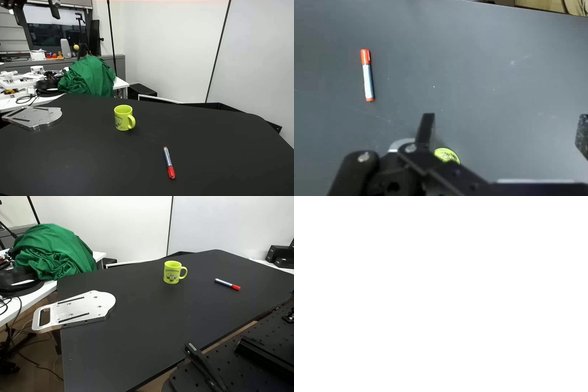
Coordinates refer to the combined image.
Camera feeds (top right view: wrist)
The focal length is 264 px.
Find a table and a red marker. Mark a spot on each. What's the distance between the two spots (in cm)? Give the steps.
Table: at (479, 69), depth ~ 61.4 cm
Red marker: at (368, 76), depth ~ 66.4 cm
Offset across the image ~ 27.6 cm
Depth offset = 66.4 - 61.4 = 5.0 cm
Total distance = sqrt(offset across the image**2 + depth offset**2) = sqrt(27.6**2 + 5.0**2) = 28.0 cm
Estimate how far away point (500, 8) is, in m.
0.591
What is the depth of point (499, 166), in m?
0.626
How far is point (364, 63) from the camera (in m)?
0.662
